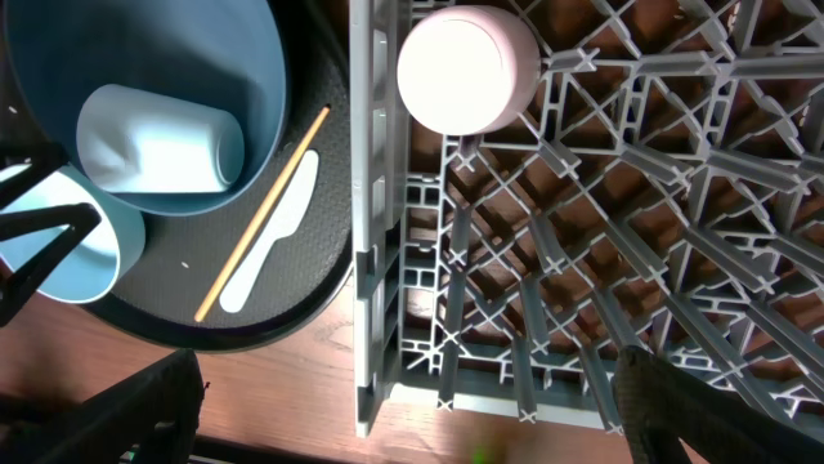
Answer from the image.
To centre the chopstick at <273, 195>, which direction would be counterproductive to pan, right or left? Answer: right
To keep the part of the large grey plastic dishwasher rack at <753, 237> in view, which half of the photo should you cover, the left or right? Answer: left
